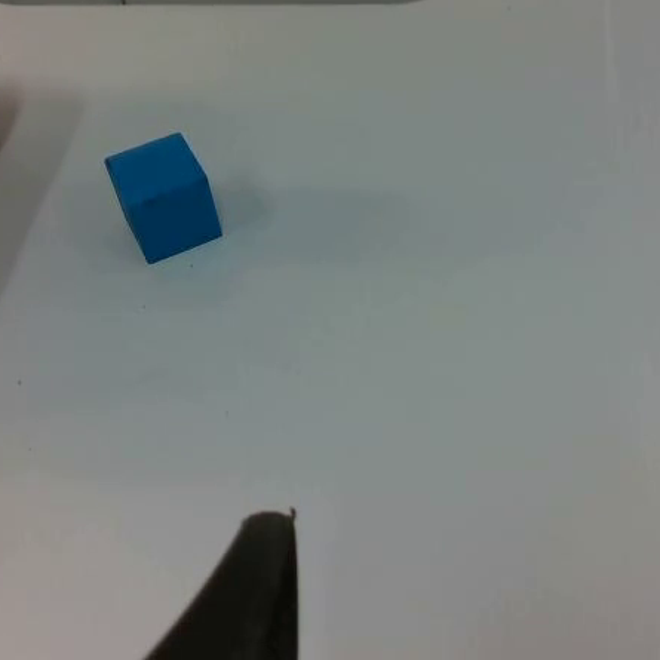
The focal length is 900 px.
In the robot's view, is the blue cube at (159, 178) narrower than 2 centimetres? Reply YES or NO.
NO.
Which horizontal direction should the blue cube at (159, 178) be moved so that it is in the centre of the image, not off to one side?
Right.
